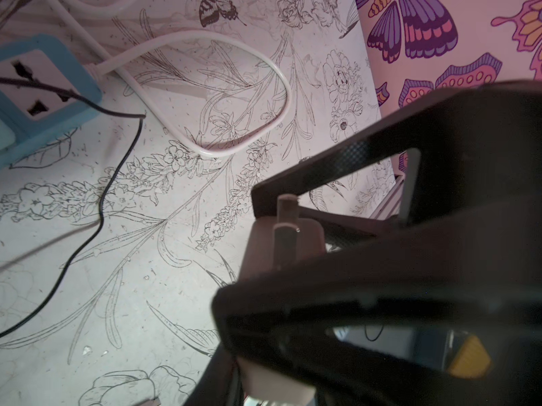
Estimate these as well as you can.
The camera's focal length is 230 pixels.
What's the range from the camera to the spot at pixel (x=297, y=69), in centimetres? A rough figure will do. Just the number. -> 36
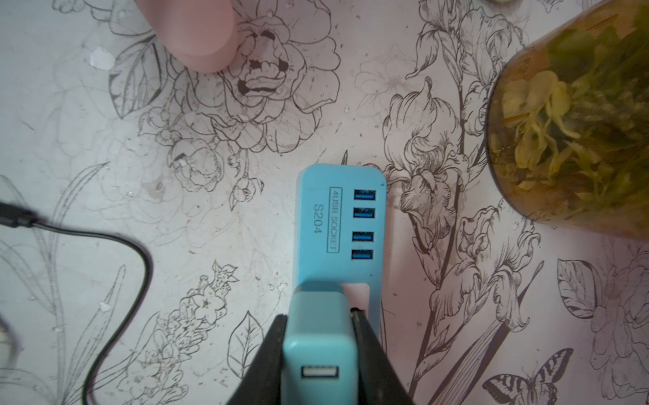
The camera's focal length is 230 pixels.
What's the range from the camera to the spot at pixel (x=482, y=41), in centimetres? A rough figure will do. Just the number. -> 18
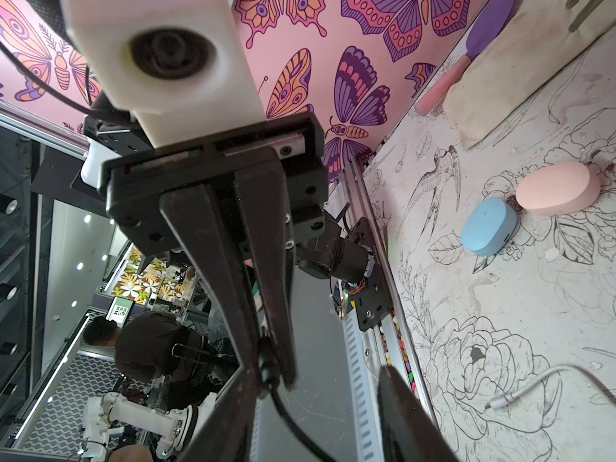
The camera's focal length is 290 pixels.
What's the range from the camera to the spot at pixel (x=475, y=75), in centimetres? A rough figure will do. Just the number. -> 41
